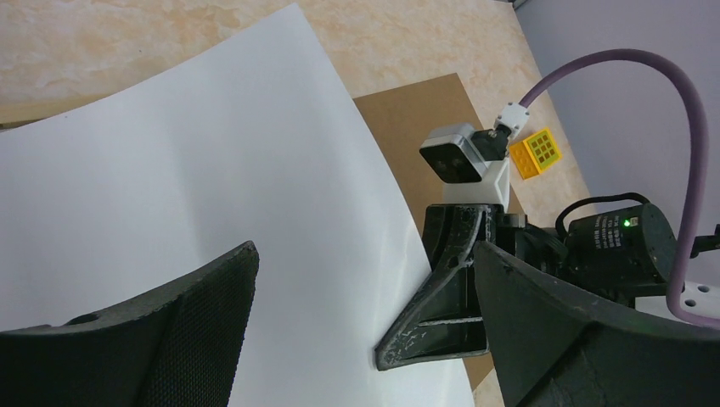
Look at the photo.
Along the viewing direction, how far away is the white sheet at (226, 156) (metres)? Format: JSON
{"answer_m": 0.268}
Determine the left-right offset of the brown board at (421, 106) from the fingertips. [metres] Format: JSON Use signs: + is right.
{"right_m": 0.082}
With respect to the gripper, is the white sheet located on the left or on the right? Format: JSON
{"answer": "left"}
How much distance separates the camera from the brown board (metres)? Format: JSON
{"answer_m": 0.548}
